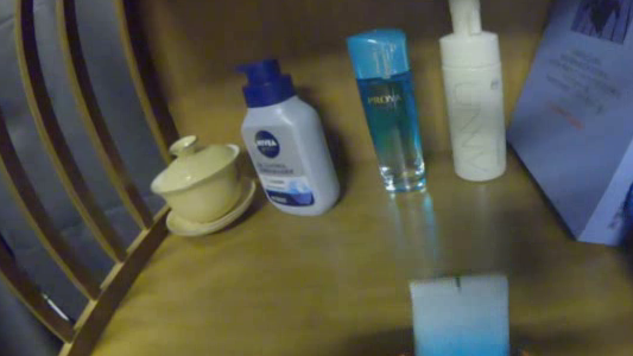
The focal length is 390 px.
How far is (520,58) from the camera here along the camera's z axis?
0.939 feet

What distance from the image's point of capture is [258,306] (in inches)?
9.32

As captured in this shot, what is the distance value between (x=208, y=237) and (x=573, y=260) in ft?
0.94

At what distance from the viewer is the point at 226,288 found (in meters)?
0.26

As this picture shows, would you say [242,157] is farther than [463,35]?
Yes

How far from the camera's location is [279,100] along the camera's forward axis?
27.7 cm

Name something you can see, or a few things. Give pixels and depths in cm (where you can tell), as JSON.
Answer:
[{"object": "saucer", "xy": [217, 224], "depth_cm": 32.6}, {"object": "white pump bottle", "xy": [472, 83], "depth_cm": 25.2}, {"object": "clear blue bottle", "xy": [387, 107]}, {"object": "wooden countertop", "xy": [251, 332], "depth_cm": 21.7}, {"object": "blue cap", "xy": [267, 87], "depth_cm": 27.2}, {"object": "slatted wooden side panel", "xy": [48, 128]}]

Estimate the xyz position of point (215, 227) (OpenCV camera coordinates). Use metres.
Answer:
(-0.088, 0.044, 0.325)

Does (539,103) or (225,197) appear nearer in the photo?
(539,103)

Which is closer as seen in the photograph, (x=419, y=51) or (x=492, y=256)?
(x=492, y=256)

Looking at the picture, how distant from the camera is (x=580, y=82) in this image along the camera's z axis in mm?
200

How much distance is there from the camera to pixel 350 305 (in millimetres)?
214

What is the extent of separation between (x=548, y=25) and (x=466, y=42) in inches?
3.66

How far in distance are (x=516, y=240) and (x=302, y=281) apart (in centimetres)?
14.3

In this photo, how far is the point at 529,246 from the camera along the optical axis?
0.682 feet

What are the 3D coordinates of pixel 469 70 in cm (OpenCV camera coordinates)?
(10.1, -8.9, 24.8)

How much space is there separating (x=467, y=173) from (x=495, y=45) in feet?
0.39

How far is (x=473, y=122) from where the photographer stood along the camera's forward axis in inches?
10.60
